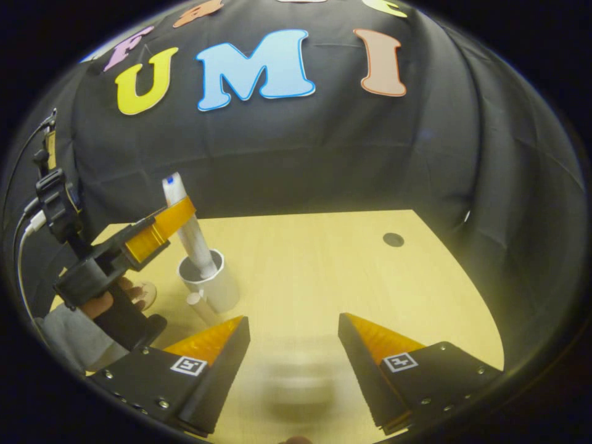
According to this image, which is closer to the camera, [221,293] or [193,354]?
[193,354]

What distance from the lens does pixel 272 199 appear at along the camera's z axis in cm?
66.3

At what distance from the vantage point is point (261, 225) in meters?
0.55

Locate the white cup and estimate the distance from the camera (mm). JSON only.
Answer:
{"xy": [210, 287], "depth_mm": 264}

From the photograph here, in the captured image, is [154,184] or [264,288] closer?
[264,288]

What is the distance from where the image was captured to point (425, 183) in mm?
587

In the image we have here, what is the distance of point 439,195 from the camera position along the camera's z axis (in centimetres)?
59.8

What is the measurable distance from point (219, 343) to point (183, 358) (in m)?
0.03

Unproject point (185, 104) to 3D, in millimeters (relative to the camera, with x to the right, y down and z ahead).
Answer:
(-359, -442, 463)

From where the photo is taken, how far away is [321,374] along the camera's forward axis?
20.4 cm

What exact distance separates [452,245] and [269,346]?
805 millimetres

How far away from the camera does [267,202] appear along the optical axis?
26.37 inches

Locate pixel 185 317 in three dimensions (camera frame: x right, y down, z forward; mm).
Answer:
(-205, 200, 286)

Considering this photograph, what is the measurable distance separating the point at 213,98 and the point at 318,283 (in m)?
0.66

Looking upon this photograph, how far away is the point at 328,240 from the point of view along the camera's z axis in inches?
18.97

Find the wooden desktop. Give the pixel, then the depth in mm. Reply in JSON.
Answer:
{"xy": [330, 271], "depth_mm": 394}

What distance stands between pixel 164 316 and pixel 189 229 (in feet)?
0.76

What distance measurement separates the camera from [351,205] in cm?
67.4

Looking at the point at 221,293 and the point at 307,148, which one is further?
the point at 307,148
